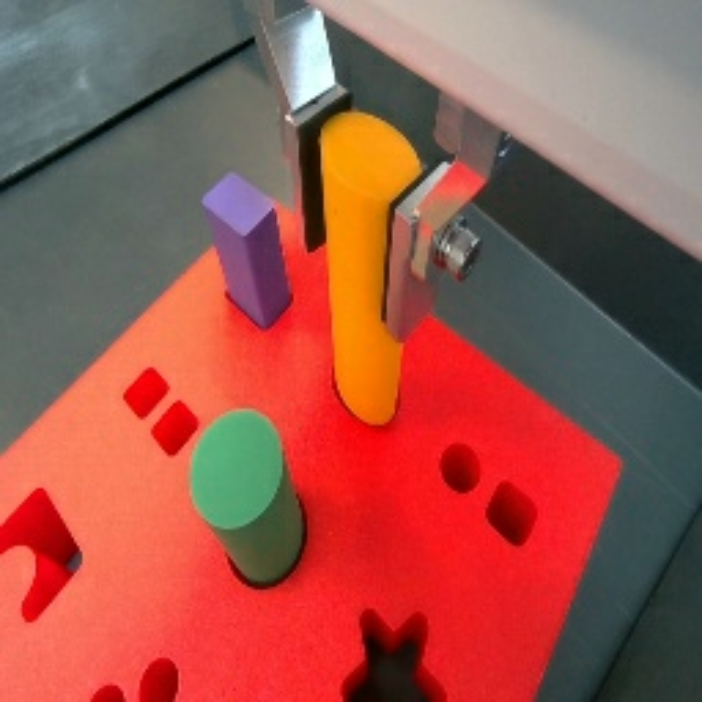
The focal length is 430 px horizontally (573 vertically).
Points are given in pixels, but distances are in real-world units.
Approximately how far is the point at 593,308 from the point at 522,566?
172 millimetres

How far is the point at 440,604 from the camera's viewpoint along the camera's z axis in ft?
0.550

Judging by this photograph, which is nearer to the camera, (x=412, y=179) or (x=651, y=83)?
(x=651, y=83)

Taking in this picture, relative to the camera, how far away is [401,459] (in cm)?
19.5

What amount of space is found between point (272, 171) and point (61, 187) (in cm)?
19.0

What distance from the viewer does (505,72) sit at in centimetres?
7.0

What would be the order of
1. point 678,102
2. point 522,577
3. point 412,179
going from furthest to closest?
point 522,577 > point 412,179 > point 678,102

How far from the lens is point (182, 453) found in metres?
0.202

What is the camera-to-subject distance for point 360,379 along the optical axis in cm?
17.9

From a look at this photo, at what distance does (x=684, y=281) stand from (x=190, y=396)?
27.6cm

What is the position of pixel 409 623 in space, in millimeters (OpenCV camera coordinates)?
(27, 83, 172)

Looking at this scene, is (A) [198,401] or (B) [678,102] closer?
(B) [678,102]

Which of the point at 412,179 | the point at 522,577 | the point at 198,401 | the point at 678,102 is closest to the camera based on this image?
the point at 678,102

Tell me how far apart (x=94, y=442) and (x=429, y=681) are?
17.2 cm

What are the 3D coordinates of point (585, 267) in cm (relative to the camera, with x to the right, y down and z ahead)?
(16.1, -4.2, 28.3)

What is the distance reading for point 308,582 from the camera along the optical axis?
0.174m

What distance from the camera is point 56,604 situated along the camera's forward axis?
0.574 ft

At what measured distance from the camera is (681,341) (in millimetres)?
252

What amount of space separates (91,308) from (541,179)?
1.067 feet

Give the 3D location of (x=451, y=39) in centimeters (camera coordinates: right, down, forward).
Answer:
(1.9, -4.1, 7.5)

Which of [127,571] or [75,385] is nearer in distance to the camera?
[127,571]

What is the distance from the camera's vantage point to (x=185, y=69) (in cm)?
43.7

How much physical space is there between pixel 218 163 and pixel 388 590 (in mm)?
314
